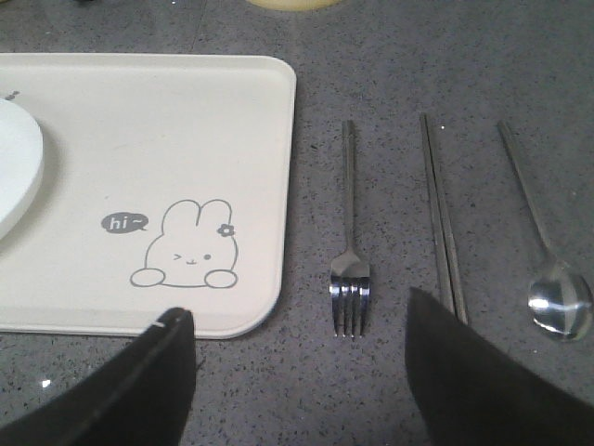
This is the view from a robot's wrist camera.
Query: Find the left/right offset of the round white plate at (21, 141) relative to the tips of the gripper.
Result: left: 21.9 cm
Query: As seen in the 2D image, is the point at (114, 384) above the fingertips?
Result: no
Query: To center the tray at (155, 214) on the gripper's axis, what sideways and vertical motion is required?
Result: left: 10.1 cm, down: 4.3 cm
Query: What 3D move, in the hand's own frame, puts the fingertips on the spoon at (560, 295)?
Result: right: 15.4 cm, down: 7.2 cm, forward: 14.3 cm
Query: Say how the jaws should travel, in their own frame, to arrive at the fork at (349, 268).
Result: right: 3.1 cm, down: 6.5 cm, forward: 16.1 cm
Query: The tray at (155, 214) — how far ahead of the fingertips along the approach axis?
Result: 20.0 cm
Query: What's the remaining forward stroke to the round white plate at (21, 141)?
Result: 25.9 cm
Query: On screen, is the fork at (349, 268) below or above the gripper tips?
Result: above
